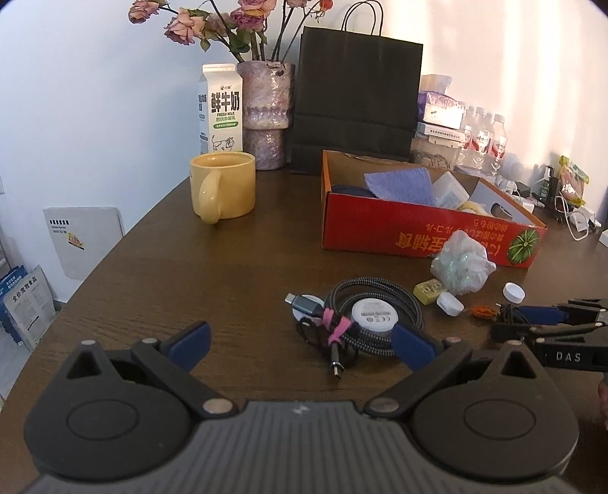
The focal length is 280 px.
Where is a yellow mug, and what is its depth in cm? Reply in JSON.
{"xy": [222, 179], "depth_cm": 35.1}
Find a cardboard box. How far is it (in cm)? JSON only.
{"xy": [355, 224], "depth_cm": 31.1}
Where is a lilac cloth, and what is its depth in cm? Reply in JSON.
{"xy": [410, 186], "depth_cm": 38.0}
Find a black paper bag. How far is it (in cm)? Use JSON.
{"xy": [357, 84], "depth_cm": 49.8}
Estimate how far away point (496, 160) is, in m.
0.61
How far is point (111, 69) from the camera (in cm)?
53.5
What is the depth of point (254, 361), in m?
0.20
